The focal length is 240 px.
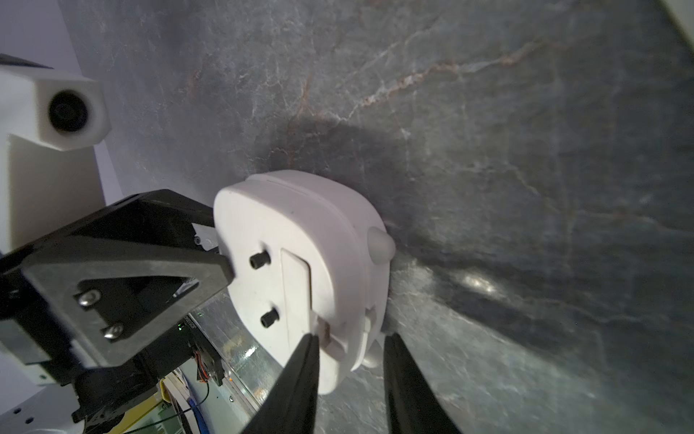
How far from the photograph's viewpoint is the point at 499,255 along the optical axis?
85mm

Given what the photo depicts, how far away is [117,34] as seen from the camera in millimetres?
252

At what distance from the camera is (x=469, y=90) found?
7.7cm

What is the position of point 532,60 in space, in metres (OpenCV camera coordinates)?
(0.050, -0.038, 0.066)

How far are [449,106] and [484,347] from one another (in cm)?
8.8

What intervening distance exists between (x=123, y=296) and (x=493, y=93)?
18.6 centimetres

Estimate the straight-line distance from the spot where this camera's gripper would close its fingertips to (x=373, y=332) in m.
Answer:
0.02

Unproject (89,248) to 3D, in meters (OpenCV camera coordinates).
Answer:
(-0.120, 0.016, 0.112)

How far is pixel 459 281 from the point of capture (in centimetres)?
9.7

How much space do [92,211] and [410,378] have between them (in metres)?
0.19

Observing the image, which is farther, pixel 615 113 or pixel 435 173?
pixel 435 173

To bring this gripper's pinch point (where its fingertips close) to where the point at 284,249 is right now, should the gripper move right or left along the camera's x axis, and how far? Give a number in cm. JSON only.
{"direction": "left", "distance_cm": 2.6}

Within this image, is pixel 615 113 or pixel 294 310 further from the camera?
pixel 294 310

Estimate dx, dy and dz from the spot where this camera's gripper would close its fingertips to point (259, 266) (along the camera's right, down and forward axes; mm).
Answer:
(-39, -28, 9)

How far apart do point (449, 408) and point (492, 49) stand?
14.2 centimetres

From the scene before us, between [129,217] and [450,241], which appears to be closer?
[450,241]

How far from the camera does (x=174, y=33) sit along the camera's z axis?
18.0cm

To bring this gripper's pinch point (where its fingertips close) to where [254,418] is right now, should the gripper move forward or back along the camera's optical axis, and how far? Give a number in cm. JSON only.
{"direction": "back", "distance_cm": 3.7}

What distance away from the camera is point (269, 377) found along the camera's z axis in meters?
0.27

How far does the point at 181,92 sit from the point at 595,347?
0.28 meters

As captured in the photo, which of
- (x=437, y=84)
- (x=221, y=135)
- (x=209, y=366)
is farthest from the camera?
(x=209, y=366)

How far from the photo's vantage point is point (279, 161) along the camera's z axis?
145 mm

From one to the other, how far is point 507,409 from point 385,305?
6.1 cm

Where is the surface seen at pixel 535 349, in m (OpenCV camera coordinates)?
(0.066, 0.046, 0.087)

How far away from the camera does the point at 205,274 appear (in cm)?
12.5

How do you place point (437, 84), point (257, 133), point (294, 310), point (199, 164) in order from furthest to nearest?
1. point (199, 164)
2. point (257, 133)
3. point (294, 310)
4. point (437, 84)

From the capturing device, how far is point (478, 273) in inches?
3.59
